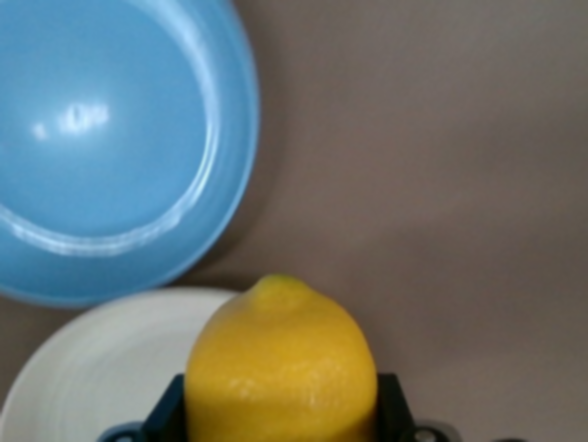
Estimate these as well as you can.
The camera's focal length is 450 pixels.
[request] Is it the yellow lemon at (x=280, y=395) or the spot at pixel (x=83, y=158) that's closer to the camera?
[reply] the yellow lemon at (x=280, y=395)
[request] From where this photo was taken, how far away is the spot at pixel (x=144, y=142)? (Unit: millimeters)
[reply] around 241mm
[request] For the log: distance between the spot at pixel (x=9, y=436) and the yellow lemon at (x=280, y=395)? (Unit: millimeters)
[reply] around 209mm
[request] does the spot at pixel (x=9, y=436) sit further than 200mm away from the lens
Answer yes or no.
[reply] yes
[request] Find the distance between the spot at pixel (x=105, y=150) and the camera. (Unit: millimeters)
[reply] around 243mm
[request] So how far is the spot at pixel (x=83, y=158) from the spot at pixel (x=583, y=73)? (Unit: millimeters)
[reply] around 273mm
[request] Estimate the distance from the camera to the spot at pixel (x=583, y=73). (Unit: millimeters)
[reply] around 232mm
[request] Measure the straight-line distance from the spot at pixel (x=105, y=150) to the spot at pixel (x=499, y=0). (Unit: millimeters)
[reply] around 222mm
